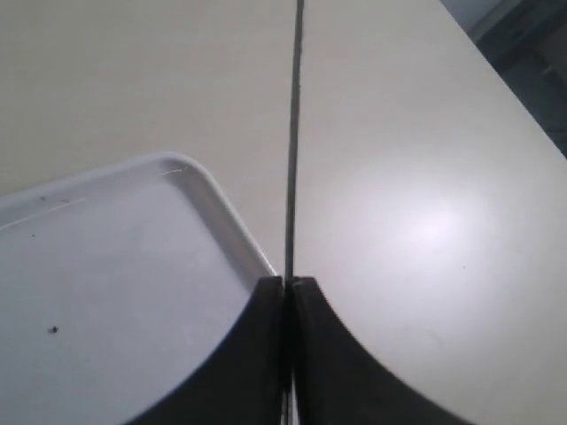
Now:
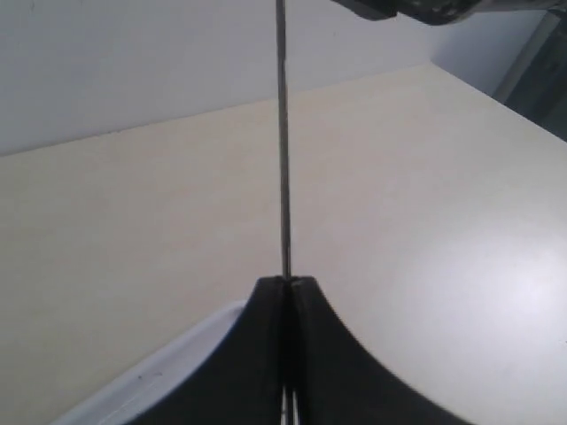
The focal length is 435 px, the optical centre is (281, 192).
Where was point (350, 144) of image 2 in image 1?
[323, 37]
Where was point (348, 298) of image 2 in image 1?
[285, 185]
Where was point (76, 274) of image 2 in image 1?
out of view
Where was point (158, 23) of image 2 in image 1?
out of view
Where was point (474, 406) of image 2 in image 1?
[373, 305]
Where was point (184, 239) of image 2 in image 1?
[124, 77]
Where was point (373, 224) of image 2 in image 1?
[326, 123]
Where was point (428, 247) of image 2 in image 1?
[371, 159]
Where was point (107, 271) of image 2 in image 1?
[26, 83]
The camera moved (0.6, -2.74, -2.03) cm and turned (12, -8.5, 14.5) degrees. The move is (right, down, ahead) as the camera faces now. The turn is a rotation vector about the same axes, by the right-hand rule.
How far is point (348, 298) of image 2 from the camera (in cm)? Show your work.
In image 1: (285, 185)
Lens distortion: small
With the camera's turn undone = (285, 185) rotated by (-12, 8.5, -14.5) degrees = (360, 268)
Parallax in y = 268 − 298 = -30 px
Pixels from centre = 268 − 192 = 76 px
Depth = (focal length × move down − pixels from centre × move ahead) ÷ parallax = (435 × (-2.74) − 76 × (-2.03)) ÷ (-30) = (-1191.9 − (-154.28)) ÷ (-30) = -1037.62 ÷ (-30) = 34.6 cm
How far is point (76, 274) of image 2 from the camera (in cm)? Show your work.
In image 1: out of view, so can't triangulate
Estimated depth ≈ 29.7 cm
